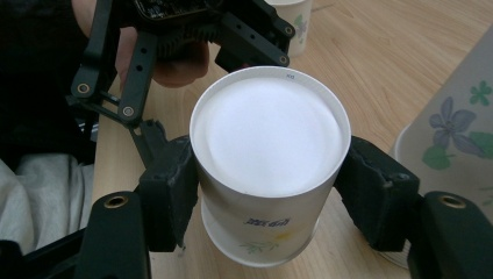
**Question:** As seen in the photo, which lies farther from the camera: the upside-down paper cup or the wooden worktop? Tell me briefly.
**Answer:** I'd go with the wooden worktop.

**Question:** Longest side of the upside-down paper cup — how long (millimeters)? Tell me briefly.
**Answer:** Somewhere around 85mm.

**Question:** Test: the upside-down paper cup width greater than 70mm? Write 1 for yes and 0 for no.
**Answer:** 0

